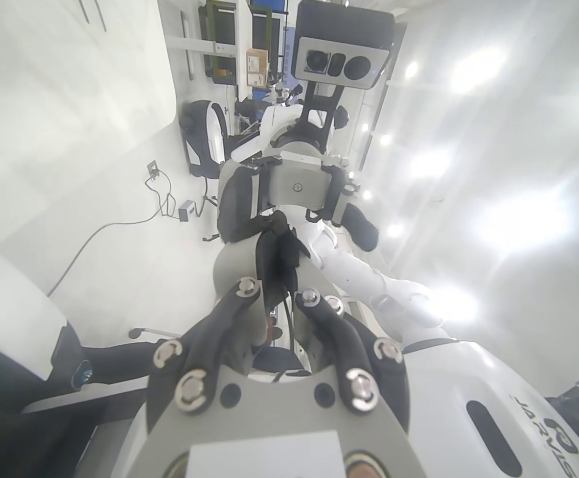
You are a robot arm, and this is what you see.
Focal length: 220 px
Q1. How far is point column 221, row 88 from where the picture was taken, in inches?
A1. 117.4 inches

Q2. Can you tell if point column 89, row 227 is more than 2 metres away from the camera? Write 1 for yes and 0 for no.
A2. 0

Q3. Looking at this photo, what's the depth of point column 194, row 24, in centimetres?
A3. 210.7 centimetres

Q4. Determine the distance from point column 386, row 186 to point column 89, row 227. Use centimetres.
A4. 560.5 centimetres

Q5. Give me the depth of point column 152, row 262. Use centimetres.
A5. 160.1 centimetres

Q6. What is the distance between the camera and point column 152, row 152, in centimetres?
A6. 155.9 centimetres

